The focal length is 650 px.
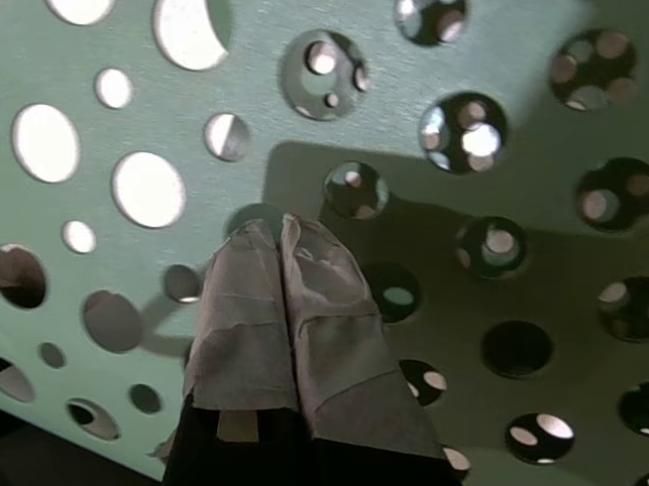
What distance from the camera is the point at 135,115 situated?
145 millimetres

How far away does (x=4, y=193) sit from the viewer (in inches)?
6.34

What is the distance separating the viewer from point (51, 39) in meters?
0.144

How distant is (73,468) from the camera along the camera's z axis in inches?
16.69

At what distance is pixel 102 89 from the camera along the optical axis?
0.146m

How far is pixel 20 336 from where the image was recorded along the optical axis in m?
0.174

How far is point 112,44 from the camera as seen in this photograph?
141 millimetres

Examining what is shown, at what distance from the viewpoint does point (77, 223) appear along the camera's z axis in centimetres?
15.8
